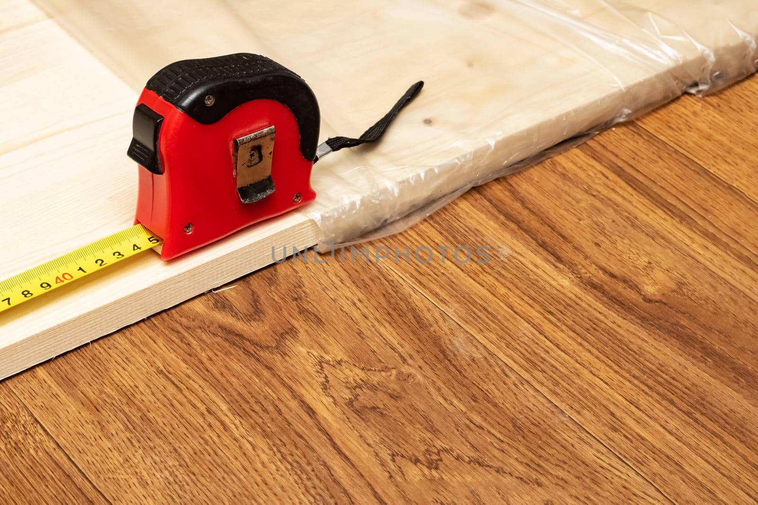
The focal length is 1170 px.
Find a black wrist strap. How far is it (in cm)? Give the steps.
Position in the image: (373, 129)
Endpoints: (314, 162), (423, 86)
Size in pixels = √((423 − 314)² + (162 − 86)²) = 133 px
Actual size ≈ 6.8 cm
Distance from the camera = focal length × actual size / size in pixels = 1170 × 6.8 / 133 = 59.8 cm
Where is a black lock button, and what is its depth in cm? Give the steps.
Position in the image: (146, 138)
Endpoints: (143, 103), (149, 170)
Size in pixels = √((149 − 143)² + (170 − 103)²) = 67 px
Actual size ≈ 2.8 cm
Distance from the camera = focal length × actual size / size in pixels = 1170 × 2.8 / 67 = 48.9 cm
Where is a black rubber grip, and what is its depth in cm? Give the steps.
Position in the image: (238, 91)
Endpoints: (153, 75), (317, 107)
Size in pixels = √((317 − 153)² + (107 − 75)²) = 167 px
Actual size ≈ 7.1 cm
Distance from the camera = focal length × actual size / size in pixels = 1170 × 7.1 / 167 = 49.7 cm
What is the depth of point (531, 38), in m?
0.688
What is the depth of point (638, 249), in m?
0.587
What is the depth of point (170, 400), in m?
0.501
